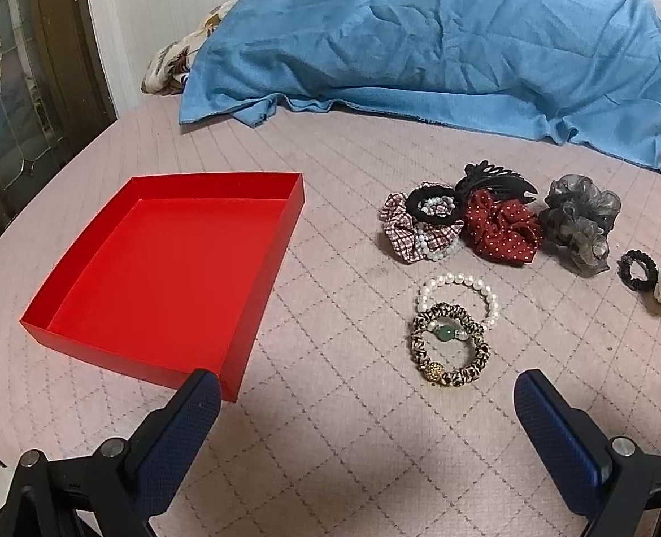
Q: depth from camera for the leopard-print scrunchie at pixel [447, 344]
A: 23.8 centimetres
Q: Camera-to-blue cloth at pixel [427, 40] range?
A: 47.3 centimetres
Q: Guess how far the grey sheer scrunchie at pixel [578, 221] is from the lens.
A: 24.9 centimetres
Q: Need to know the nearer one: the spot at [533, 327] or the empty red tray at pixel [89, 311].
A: The spot at [533, 327]
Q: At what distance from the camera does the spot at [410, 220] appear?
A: 29.7 centimetres
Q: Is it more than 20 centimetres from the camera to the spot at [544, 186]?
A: Yes
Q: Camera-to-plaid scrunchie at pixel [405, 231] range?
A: 30.1 centimetres
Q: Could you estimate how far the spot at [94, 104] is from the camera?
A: 91.2 centimetres
